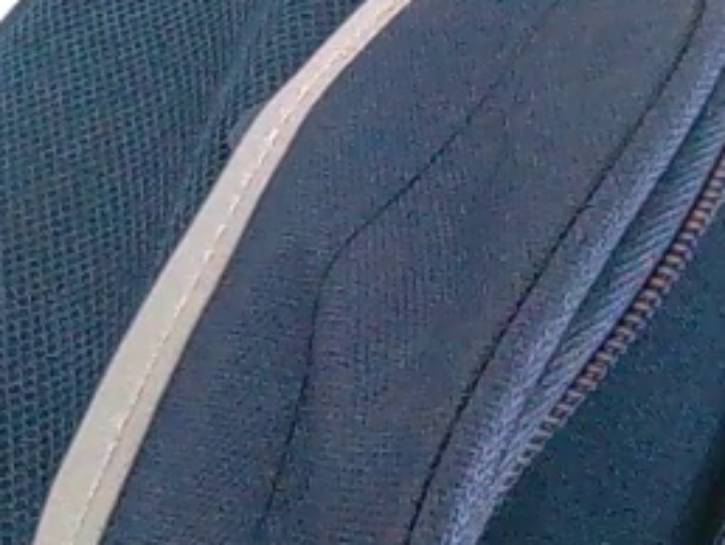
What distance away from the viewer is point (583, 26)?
0.140 m

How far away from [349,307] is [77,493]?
41 millimetres

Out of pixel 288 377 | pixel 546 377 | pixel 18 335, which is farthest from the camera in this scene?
pixel 18 335

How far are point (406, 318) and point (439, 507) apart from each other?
0.094ft

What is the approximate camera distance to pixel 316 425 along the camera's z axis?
0.124 m

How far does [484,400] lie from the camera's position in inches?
4.08

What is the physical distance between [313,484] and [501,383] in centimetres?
2.7

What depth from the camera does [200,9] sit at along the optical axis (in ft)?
0.586

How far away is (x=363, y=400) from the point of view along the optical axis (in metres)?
0.118

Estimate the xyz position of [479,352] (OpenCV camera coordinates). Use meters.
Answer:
(0.012, 0.008, 0.109)

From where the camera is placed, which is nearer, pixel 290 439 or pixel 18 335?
pixel 290 439

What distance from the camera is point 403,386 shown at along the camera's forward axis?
115mm

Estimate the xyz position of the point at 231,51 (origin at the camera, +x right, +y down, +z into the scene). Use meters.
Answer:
(-0.020, -0.034, 0.173)

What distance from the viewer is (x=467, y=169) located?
13.2 centimetres

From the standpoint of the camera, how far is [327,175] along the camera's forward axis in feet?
0.468

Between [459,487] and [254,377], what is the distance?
0.137 feet

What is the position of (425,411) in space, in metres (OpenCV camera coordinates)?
(0.006, 0.014, 0.109)

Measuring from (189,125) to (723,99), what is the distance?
80mm

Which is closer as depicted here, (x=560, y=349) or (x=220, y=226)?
(x=560, y=349)

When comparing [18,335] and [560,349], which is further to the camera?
[18,335]

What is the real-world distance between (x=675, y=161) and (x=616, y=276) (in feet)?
0.054

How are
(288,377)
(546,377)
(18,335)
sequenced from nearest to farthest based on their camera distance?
(546,377) → (288,377) → (18,335)

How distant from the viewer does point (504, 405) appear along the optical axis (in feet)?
0.336
